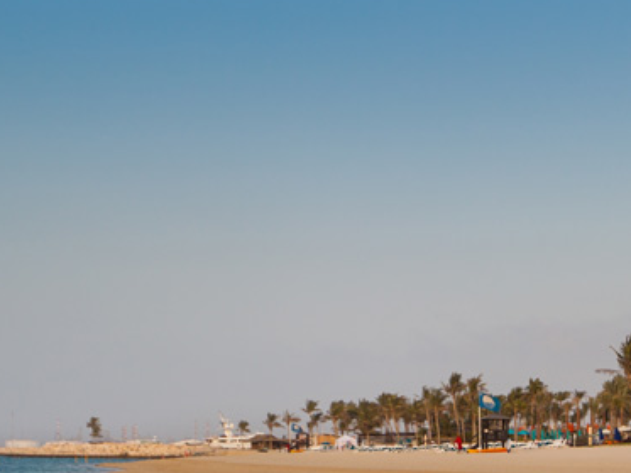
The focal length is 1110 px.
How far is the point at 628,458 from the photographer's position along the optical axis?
61.9 m

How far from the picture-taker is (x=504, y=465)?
66.4m

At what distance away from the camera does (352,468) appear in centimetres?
7659

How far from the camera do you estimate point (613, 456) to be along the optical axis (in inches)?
2569
